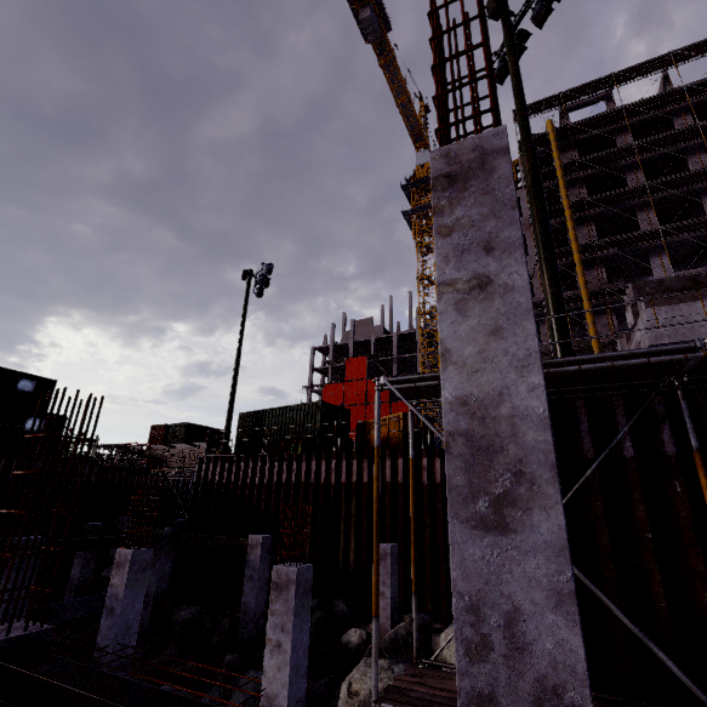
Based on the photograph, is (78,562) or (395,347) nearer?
(78,562)

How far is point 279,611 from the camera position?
304 inches

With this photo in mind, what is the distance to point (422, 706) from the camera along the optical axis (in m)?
4.55

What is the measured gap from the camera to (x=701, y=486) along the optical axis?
200 inches

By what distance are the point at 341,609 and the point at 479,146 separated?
14972 mm

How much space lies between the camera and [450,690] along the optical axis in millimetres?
4942

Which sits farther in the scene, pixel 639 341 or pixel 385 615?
pixel 385 615

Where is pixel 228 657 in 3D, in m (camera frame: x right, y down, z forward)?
(-3.80, 9.32, 12.08)

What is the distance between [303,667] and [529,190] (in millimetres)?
10864

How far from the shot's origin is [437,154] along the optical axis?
10.2ft

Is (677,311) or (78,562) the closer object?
(677,311)

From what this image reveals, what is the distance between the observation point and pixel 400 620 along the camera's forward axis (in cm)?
1269

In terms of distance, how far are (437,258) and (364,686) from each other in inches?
376

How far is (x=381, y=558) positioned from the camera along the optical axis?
12.0 m

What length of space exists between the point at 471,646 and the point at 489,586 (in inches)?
11.8

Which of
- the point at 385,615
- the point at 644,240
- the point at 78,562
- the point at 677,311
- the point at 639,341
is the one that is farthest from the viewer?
the point at 644,240

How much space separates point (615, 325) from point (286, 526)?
28436 mm

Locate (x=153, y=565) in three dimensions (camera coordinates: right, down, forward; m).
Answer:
(-8.05, 8.58, 16.04)

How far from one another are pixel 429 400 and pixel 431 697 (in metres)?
4.05

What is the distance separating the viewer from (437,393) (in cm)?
654

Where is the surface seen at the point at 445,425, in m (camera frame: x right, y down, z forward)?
(0.57, 0.44, 2.38)

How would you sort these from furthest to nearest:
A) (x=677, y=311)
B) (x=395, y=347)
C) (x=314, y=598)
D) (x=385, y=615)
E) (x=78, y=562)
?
(x=395, y=347), (x=78, y=562), (x=314, y=598), (x=385, y=615), (x=677, y=311)

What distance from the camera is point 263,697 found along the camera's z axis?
24.0 feet
